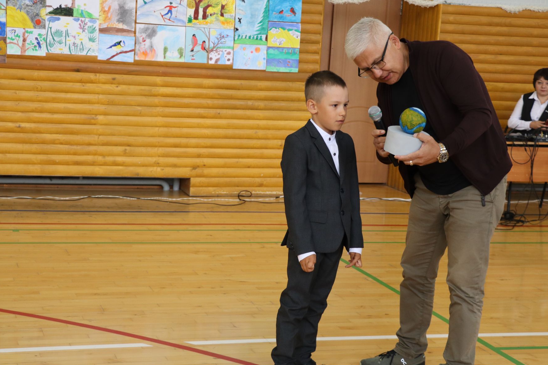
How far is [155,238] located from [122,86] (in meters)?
2.25

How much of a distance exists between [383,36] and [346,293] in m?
1.89

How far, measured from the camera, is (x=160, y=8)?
6.20m

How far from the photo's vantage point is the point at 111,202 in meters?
6.05

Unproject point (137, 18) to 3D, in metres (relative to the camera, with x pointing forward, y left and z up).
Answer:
(6.16, 1.41, 1.70)

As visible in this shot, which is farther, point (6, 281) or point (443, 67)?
point (6, 281)

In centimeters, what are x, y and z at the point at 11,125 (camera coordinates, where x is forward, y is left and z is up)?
(603, 268, 59)

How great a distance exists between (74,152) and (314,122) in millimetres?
4447

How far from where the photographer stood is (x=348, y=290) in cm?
370

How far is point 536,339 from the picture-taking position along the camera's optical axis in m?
3.04

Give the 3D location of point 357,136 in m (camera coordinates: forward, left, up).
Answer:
(7.64, -1.08, 0.59)

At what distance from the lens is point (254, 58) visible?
6521mm

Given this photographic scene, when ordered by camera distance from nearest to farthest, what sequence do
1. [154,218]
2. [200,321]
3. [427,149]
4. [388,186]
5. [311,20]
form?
[427,149], [200,321], [154,218], [311,20], [388,186]

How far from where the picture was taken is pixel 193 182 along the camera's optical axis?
6.54 meters

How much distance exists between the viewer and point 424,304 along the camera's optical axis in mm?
2501

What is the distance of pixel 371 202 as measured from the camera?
265 inches

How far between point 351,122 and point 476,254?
5.48 meters

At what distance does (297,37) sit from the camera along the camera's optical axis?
6.59 m

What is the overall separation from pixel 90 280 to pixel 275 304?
3.78ft

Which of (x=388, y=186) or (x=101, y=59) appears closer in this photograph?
(x=101, y=59)

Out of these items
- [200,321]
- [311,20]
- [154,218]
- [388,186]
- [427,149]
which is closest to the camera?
[427,149]

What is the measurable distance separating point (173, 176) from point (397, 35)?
3364 millimetres

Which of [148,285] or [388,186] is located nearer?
[148,285]
